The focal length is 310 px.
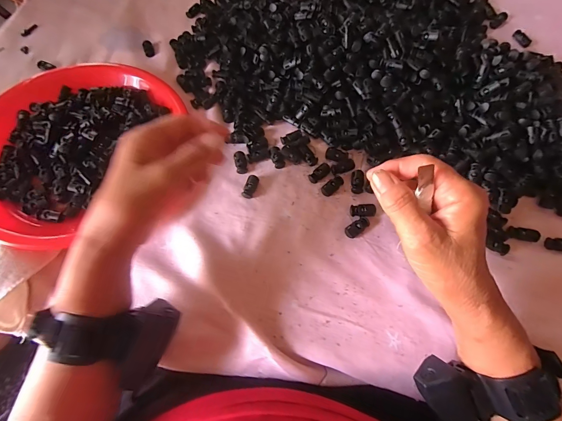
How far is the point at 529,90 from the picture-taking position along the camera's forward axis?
0.363m

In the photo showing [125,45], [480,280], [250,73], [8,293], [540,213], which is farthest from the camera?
[125,45]

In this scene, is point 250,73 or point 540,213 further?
point 250,73

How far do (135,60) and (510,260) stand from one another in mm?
544

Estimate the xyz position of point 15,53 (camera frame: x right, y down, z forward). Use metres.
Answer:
(-0.405, -0.240, 0.481)

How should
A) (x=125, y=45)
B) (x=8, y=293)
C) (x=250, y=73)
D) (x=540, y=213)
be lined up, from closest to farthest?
1. (x=8, y=293)
2. (x=540, y=213)
3. (x=250, y=73)
4. (x=125, y=45)

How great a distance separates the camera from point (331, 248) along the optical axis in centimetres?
34.1

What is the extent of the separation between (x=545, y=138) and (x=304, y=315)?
13.04 inches

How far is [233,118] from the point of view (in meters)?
0.408

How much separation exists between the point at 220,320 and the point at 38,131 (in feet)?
1.056

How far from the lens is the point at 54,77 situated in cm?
40.8

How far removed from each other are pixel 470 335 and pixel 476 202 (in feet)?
0.333

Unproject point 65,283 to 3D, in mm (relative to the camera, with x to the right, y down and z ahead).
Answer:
(-162, 55, 236)

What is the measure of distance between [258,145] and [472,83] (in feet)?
0.900

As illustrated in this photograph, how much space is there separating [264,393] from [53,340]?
0.575 feet

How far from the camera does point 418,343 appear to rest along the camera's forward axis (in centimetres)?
29.9

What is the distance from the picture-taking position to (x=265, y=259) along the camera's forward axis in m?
0.336

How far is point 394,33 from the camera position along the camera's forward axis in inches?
14.42

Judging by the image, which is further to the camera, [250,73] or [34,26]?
[34,26]

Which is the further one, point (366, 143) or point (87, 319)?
point (366, 143)

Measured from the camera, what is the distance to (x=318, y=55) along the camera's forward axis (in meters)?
0.381

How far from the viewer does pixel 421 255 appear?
22.9 centimetres

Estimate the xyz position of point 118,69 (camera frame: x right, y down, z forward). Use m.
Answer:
(-0.216, -0.188, 0.418)
